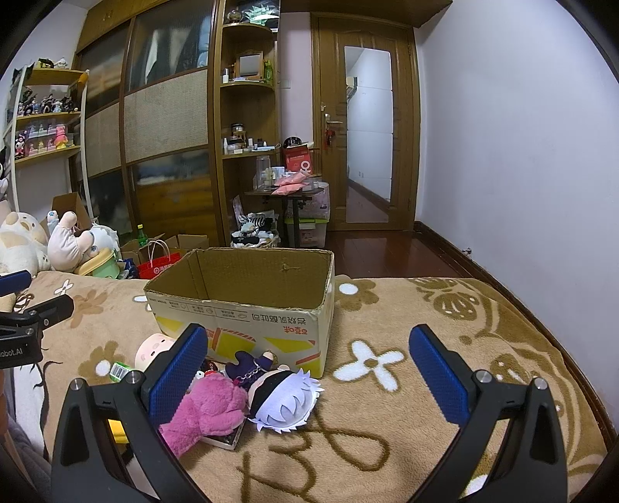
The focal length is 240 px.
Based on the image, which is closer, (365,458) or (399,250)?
(365,458)

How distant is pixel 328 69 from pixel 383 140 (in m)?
0.76

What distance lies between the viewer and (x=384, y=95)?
1.59 meters

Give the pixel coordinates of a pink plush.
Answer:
(209, 406)

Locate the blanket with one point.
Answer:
(422, 389)

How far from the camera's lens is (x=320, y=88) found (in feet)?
5.05

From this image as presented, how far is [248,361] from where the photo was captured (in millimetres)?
217

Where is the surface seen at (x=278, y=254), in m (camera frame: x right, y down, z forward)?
(-0.045, -0.004, 0.363)

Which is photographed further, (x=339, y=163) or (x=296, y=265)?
(x=339, y=163)

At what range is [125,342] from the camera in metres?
0.30

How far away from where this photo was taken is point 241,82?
40.21 inches

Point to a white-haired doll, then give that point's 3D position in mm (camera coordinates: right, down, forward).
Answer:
(286, 399), at (-17, 115, 168)

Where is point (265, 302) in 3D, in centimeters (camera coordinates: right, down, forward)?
(-7.3, 7.8, 40.1)

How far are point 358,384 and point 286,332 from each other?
0.374 feet

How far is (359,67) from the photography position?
148.8cm

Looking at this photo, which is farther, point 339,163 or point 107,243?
point 339,163

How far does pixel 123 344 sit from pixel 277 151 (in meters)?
1.39

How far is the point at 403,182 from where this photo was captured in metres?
1.89

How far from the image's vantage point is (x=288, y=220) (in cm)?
160.8

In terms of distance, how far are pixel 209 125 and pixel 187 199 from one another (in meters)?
0.49
